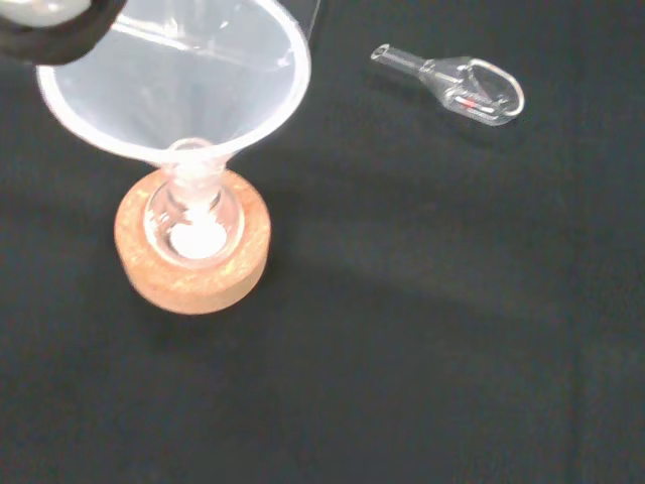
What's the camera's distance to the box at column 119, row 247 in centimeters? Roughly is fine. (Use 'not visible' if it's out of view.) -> not visible
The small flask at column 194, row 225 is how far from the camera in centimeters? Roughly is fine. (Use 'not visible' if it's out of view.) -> It's roughly 31 cm from the lens.
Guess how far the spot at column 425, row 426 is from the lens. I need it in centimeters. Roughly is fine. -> Looks like 33 cm.
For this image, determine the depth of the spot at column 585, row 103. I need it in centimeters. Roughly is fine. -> It's about 45 cm away.
